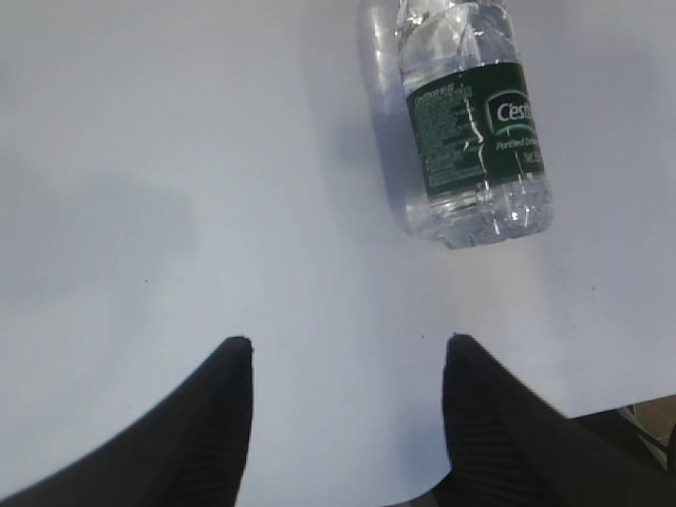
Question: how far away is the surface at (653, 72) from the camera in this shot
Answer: 31.2 cm.

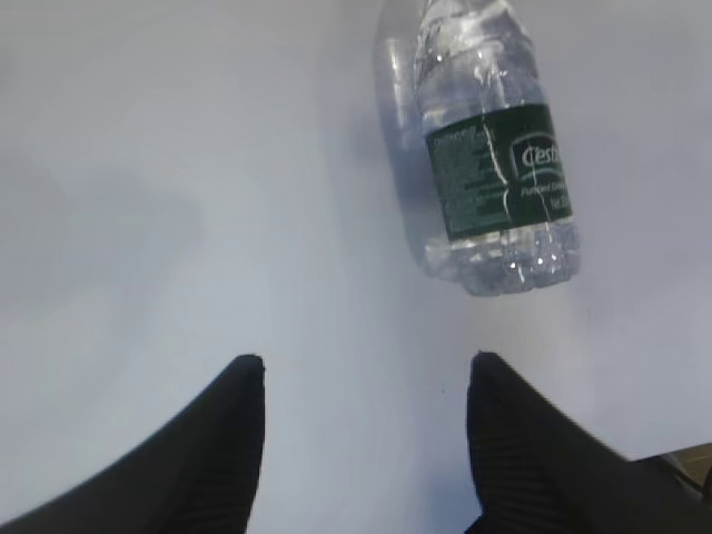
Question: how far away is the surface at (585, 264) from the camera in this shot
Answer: 30.2 cm.

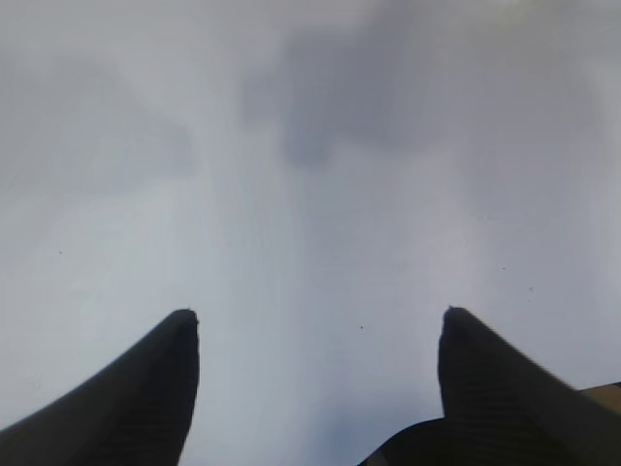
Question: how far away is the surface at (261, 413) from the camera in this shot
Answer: 26.6 cm.

